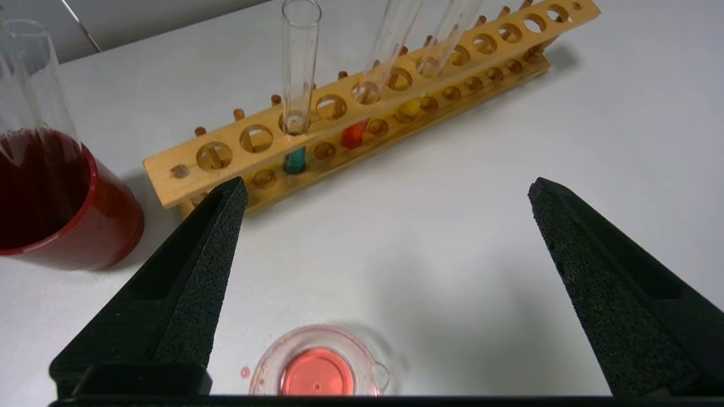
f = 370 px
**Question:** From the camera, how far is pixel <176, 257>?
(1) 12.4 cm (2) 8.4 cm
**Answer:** (2)

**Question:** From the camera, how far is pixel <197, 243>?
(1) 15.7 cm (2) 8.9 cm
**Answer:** (2)

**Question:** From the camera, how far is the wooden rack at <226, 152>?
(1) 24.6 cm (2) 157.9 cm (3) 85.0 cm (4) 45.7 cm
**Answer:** (1)

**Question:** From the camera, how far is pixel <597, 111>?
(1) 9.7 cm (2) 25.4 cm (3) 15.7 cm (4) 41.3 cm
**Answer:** (4)

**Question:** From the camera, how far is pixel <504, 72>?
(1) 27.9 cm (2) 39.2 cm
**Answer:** (2)

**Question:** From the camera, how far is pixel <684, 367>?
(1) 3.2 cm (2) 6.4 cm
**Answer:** (2)

